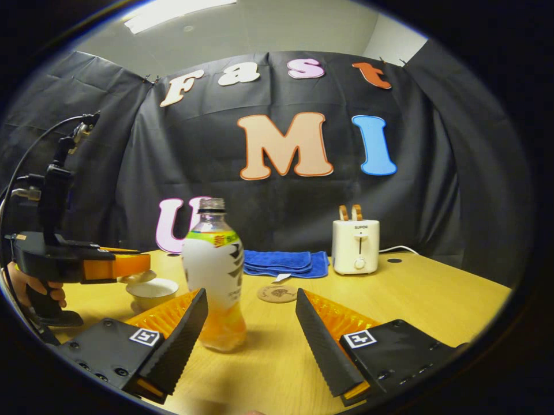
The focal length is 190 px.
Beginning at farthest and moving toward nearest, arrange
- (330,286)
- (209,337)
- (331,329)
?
(330,286) > (209,337) > (331,329)

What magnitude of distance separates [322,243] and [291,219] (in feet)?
0.563

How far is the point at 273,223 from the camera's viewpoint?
0.755 meters

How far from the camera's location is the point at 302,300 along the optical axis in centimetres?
12.9

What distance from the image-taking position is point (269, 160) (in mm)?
734

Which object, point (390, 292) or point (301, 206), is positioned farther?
point (301, 206)

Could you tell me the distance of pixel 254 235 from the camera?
77.2 cm

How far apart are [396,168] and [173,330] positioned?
2.802 feet

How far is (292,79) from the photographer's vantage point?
0.750 m

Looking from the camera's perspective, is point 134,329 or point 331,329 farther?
point 331,329

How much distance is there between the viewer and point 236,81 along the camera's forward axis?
0.787 m

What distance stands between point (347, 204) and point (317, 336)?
678mm

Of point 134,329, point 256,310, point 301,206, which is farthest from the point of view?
point 301,206

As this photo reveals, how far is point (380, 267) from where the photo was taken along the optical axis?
518 mm

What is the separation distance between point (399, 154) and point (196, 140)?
0.942 metres

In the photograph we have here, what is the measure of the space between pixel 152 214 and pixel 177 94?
84.6cm

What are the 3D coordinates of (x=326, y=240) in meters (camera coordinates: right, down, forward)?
(0.203, 0.150, 0.718)

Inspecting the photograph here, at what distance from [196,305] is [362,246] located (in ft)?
1.499

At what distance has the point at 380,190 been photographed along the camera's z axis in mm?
671

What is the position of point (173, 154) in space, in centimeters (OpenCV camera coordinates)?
(-52.1, -31.8, 80.9)

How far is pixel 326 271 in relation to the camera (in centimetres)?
51.6

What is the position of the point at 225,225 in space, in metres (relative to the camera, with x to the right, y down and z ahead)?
(-0.050, 0.020, 0.178)

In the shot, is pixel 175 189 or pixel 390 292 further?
pixel 175 189
